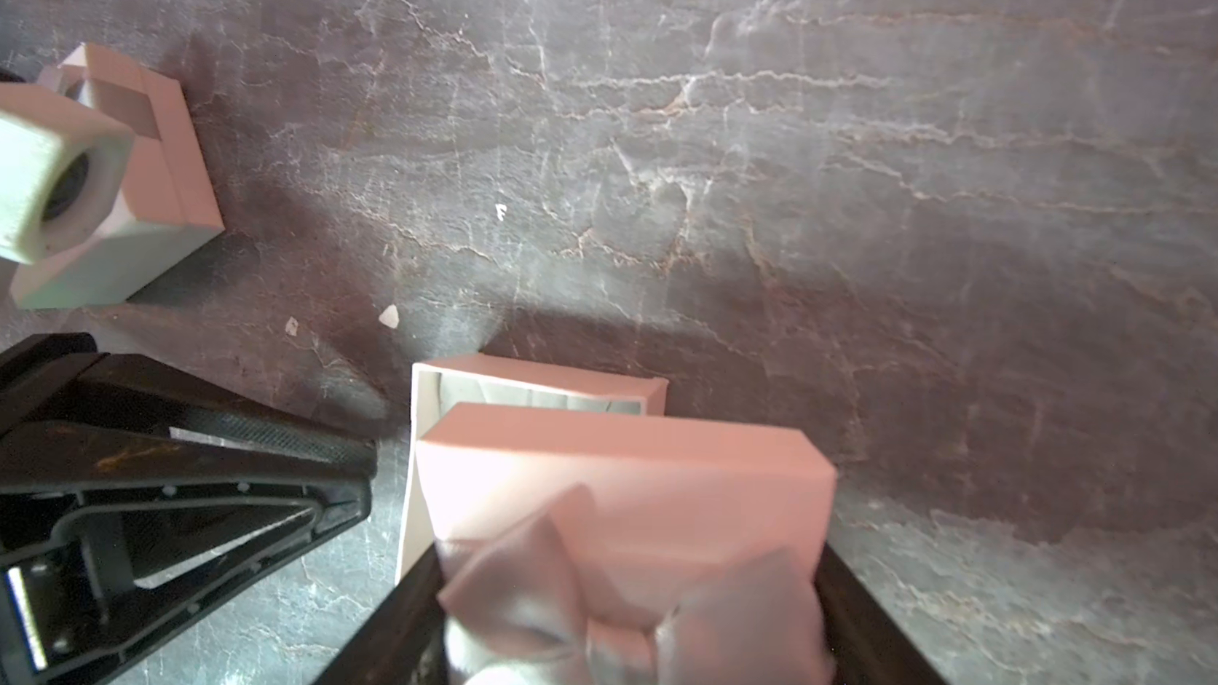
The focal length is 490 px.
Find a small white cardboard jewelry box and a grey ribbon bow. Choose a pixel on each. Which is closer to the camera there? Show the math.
Small white cardboard jewelry box: at (472, 377), depth ≈ 15.4 cm
Grey ribbon bow: at (729, 668), depth ≈ 7.4 cm
Comparison: 7.4 < 15.4
Closer to the camera: grey ribbon bow
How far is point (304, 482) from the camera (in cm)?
14.0
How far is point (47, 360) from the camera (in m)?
0.149
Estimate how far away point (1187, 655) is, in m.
0.122
